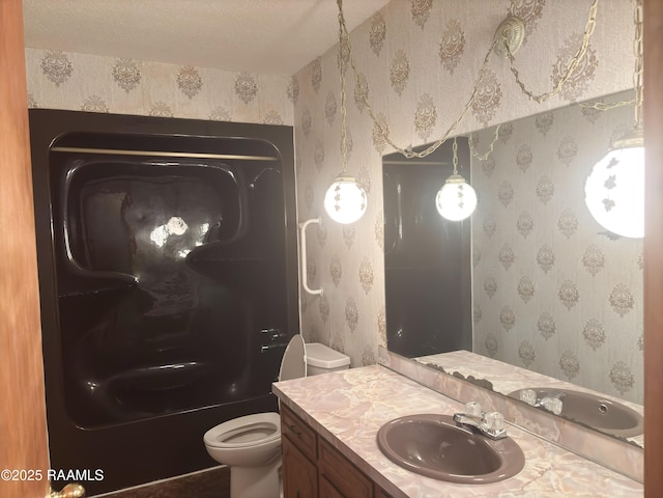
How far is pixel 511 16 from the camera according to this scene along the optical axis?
1.55 meters

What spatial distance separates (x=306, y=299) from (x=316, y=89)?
55.2 inches

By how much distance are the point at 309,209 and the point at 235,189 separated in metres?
0.61

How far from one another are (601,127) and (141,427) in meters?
2.90

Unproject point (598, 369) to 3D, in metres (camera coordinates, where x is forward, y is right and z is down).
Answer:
(1.37, 0.78, 0.35)

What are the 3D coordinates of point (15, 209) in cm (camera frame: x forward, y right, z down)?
(73, -49, -6)

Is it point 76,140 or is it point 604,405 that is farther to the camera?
point 76,140

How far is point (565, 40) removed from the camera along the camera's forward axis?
1.39 metres

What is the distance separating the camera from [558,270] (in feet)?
4.86

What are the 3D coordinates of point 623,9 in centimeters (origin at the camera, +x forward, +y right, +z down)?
(123, 76, -62)

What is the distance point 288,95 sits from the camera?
3322 millimetres

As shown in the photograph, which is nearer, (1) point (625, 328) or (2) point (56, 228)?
(1) point (625, 328)

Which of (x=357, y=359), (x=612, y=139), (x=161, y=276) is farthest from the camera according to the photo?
(x=161, y=276)

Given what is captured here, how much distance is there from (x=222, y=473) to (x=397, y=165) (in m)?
2.26

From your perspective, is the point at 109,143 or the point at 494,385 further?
the point at 109,143

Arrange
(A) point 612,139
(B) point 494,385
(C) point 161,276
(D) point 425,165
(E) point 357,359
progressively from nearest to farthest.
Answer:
(A) point 612,139, (B) point 494,385, (D) point 425,165, (E) point 357,359, (C) point 161,276

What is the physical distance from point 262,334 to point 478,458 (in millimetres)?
2198

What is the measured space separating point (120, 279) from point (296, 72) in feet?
6.04

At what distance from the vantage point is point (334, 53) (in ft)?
9.03

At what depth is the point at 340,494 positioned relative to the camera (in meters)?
1.58

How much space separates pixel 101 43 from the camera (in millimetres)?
2627

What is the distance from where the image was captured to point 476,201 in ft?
5.81

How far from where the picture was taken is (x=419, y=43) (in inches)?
79.8
